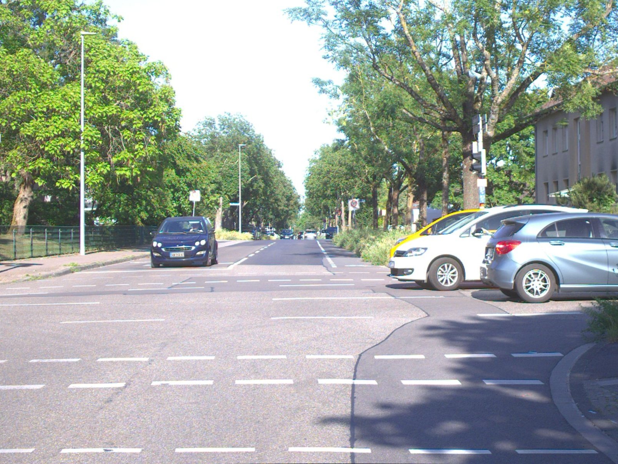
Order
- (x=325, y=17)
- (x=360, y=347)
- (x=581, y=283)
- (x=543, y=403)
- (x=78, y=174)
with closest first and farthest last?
1. (x=543, y=403)
2. (x=360, y=347)
3. (x=581, y=283)
4. (x=325, y=17)
5. (x=78, y=174)

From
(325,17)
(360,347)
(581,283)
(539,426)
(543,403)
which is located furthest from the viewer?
(325,17)

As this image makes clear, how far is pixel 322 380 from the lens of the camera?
11.6 meters

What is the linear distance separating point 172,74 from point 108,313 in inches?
1325

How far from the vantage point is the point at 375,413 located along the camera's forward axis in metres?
9.85

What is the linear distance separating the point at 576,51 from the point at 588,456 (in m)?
27.2

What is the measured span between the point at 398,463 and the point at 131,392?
12.0 feet

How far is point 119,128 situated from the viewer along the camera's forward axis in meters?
54.1

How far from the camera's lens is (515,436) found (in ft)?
29.2

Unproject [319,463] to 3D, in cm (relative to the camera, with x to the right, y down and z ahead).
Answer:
(6, 136, 788)

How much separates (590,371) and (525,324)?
494cm

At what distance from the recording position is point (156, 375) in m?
12.1

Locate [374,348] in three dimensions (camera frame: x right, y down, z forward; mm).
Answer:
(706, 1256, 14360)

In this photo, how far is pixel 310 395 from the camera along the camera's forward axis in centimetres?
1068

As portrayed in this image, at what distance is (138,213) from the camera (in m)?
78.0

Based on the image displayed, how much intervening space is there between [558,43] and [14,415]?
27.7 m

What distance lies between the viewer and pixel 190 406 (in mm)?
10245

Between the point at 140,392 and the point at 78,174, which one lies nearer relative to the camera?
the point at 140,392

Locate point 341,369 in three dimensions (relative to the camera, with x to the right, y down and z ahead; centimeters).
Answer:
(30, 128, 1242)

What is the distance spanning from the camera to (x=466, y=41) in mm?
39409

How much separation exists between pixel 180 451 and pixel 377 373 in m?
4.01

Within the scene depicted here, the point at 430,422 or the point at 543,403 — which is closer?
the point at 430,422

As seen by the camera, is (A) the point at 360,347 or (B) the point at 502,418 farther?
(A) the point at 360,347
